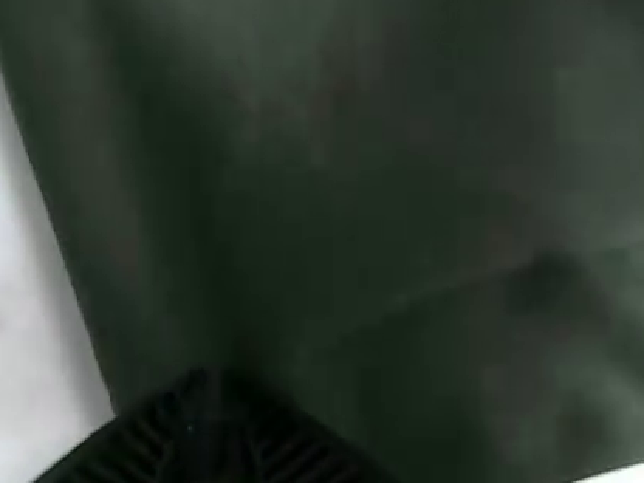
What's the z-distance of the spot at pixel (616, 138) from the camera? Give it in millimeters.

Its depth is about 156 mm.

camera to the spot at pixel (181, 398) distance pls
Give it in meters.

Its depth is about 0.118 m.

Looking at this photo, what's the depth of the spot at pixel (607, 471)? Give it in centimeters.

Approximately 16.1 cm.

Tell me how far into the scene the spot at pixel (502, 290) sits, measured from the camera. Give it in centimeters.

The depth is 15.3 cm.

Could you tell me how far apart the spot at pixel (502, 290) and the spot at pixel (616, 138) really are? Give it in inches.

About 1.6 in apart.

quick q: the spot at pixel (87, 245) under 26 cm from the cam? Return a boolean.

True

